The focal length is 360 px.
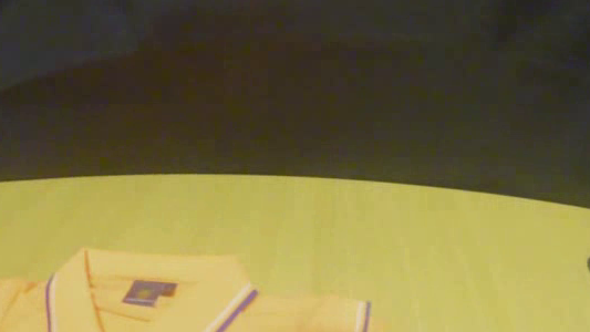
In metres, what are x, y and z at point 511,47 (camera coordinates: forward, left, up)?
(0.319, -0.229, 0.168)

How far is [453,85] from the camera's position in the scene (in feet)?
1.18

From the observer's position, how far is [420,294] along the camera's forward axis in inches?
10.11

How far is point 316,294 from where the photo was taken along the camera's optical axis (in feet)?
0.85

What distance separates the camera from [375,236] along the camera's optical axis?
33.5 centimetres

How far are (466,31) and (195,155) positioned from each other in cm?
36.1

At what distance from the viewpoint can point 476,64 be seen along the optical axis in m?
0.34

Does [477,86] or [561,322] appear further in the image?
[477,86]

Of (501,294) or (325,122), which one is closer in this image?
(501,294)

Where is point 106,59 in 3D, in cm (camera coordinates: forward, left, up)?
(38.0, 22.2, 16.7)

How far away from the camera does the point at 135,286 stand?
25.9cm

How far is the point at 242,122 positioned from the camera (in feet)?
1.36

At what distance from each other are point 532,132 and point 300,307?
361mm

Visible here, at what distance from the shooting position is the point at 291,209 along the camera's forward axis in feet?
1.25

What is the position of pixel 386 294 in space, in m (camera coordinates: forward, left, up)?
(0.257, -0.075, -0.113)

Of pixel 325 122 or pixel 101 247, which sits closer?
pixel 101 247

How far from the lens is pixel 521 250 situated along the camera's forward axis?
310mm

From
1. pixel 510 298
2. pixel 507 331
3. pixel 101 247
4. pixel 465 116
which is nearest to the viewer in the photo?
pixel 507 331

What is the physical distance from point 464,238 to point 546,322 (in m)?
0.13

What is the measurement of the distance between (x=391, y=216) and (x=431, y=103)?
15.2 centimetres

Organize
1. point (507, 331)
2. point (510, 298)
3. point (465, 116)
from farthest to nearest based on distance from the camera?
point (465, 116)
point (510, 298)
point (507, 331)

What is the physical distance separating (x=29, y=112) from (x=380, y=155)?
0.51m

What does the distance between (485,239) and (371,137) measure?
18.0 centimetres
